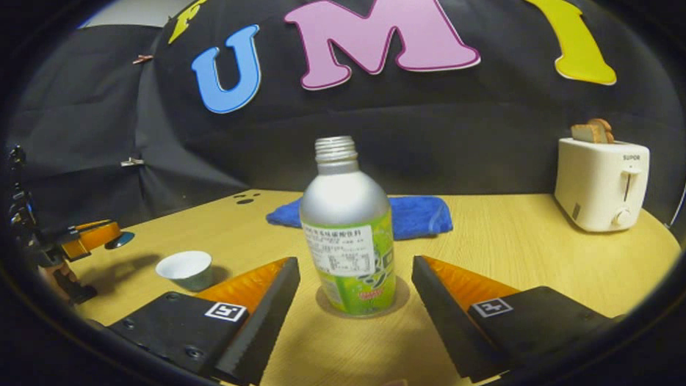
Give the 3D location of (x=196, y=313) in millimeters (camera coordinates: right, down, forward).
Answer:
(-56, 52, 68)

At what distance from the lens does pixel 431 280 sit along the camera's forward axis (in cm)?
11.3

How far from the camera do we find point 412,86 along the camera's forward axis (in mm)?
506

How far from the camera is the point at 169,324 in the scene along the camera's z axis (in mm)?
56

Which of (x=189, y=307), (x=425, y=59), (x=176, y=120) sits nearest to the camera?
(x=189, y=307)

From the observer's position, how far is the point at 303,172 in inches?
28.48

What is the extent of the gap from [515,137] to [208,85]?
922mm

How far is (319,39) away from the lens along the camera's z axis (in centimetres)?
51.4

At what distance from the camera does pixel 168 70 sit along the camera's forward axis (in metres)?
0.610

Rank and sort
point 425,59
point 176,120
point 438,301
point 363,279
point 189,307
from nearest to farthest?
point 189,307 → point 438,301 → point 363,279 → point 425,59 → point 176,120

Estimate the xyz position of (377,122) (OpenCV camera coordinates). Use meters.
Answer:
(0.086, -0.203, 0.582)

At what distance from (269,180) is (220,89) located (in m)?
0.400

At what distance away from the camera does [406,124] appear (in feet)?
1.817

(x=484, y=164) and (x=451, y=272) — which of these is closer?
(x=451, y=272)

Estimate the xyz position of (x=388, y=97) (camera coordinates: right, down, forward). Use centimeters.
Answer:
(11.2, -26.6, 54.2)

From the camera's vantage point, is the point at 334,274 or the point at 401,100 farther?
the point at 401,100

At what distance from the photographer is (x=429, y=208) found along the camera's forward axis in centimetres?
40.9

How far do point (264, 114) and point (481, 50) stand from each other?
0.632 meters

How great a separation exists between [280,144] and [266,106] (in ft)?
0.461

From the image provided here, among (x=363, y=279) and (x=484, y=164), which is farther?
(x=484, y=164)

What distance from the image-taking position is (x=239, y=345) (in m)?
0.060

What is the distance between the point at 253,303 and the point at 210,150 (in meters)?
0.835

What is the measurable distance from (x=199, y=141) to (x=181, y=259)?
0.616m
